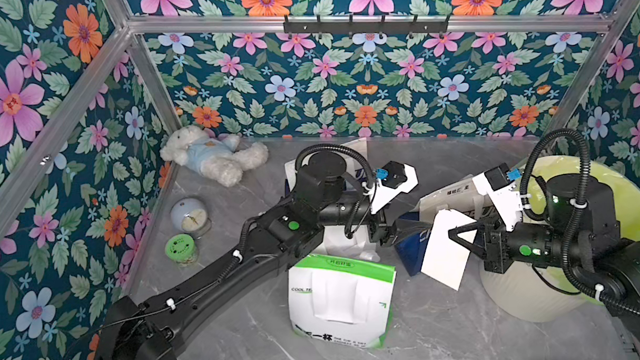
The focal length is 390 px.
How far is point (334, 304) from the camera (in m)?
0.73
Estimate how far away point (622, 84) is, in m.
0.96
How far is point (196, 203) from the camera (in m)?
0.98
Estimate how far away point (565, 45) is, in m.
1.01
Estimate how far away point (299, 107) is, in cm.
117.7
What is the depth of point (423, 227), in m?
0.62
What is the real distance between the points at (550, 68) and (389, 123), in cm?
47.4
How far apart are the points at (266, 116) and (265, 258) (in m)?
0.76
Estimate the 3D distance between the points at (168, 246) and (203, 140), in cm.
32.1
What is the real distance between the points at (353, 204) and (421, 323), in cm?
42.3
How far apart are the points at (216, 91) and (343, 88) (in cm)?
37.3
